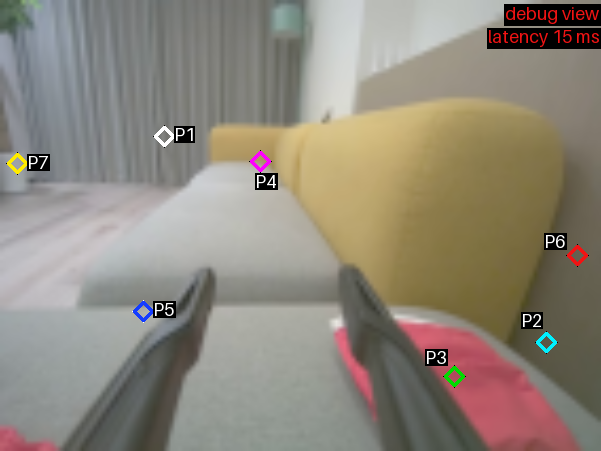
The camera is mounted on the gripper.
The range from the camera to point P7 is 256.6 cm.
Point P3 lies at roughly 26.1 cm from the camera.
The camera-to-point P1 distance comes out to 338.8 cm.
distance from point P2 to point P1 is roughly 363.6 cm
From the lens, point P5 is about 37.6 cm away.
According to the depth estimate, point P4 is 280.1 cm from the camera.
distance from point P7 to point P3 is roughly 360.7 cm
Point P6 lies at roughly 55.3 cm from the camera.
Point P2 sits 58.3 cm from the camera.
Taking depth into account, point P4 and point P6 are 248.0 cm apart.
